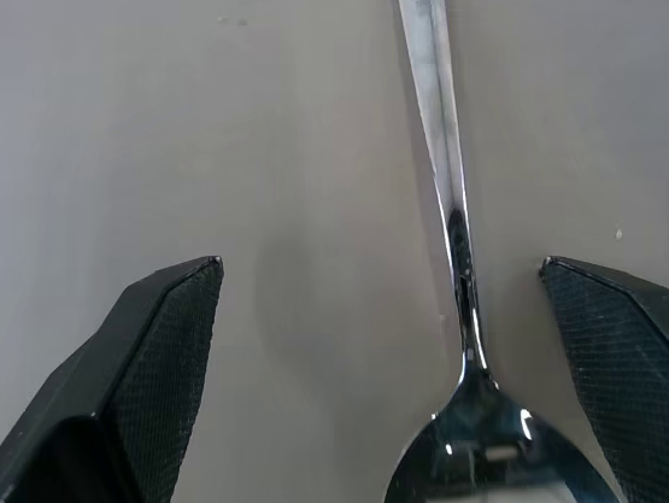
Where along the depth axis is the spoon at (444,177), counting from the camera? 10.9 cm
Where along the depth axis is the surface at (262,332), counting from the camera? 11.0 cm
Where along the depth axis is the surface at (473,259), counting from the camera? 10.5 cm
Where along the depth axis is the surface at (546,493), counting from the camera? 8.9 cm
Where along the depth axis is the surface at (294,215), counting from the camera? 11.6 cm
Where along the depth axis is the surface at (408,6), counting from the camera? 11.8 cm
